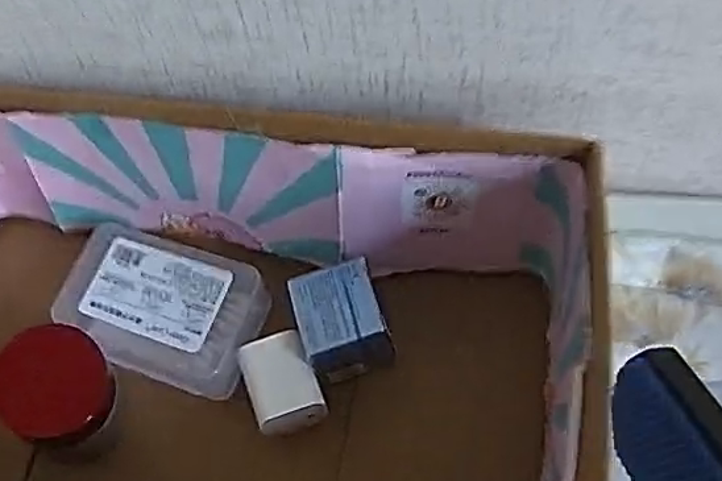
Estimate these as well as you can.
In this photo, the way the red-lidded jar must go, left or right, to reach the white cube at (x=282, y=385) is right.
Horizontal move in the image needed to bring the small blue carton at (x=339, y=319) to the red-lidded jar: left.
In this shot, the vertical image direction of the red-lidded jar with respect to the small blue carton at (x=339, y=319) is down.
